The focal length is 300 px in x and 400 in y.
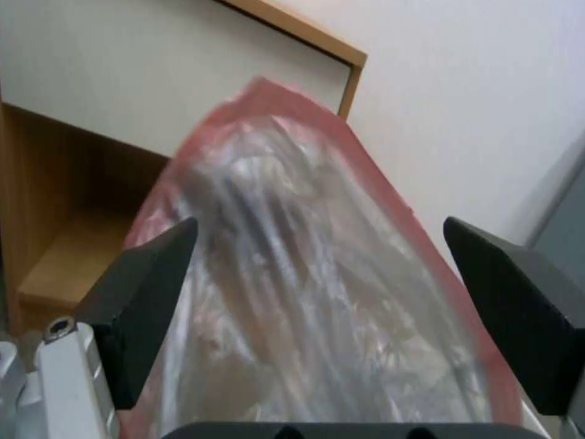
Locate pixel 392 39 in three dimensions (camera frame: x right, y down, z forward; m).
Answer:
(0.225, -0.304, 0.680)

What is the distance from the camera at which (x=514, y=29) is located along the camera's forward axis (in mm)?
707

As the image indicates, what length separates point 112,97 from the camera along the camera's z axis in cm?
33.6

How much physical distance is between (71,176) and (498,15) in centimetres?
92.0

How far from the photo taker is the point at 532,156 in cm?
85.1

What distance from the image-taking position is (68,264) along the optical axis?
48.5cm

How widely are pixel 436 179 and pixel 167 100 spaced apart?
0.73m

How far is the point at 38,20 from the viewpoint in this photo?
29.9 centimetres

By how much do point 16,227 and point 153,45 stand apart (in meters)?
0.27

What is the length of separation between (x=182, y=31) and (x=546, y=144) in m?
0.98

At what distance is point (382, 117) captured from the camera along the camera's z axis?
0.75 m

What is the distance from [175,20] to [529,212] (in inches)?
41.86

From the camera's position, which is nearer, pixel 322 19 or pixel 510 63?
pixel 322 19

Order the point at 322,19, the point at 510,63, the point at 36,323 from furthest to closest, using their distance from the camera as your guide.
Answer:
the point at 510,63
the point at 322,19
the point at 36,323

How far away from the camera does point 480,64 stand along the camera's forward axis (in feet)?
2.39

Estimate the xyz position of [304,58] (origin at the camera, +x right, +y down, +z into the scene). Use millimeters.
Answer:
(14, -138, 346)

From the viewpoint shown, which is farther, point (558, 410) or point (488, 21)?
point (488, 21)

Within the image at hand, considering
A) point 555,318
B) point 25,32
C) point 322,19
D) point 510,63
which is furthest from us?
point 510,63

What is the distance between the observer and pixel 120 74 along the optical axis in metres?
0.33

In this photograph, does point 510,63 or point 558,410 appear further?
point 510,63

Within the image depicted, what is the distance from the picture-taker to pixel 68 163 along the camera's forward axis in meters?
0.50

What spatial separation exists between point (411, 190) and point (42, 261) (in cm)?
82.1

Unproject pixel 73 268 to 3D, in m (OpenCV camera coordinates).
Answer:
(-0.353, 0.060, 0.484)
